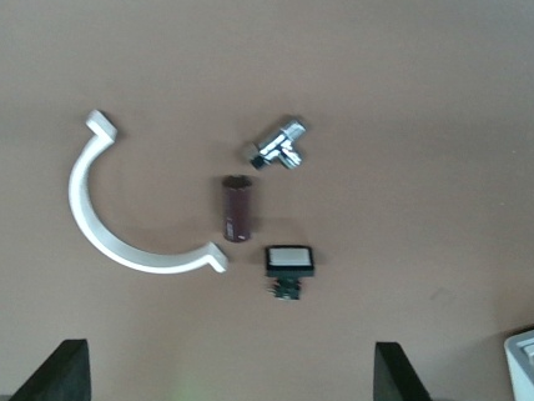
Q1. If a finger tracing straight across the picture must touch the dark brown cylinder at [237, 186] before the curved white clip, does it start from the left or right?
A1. Right

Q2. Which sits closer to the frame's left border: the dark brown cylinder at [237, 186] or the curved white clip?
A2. The curved white clip

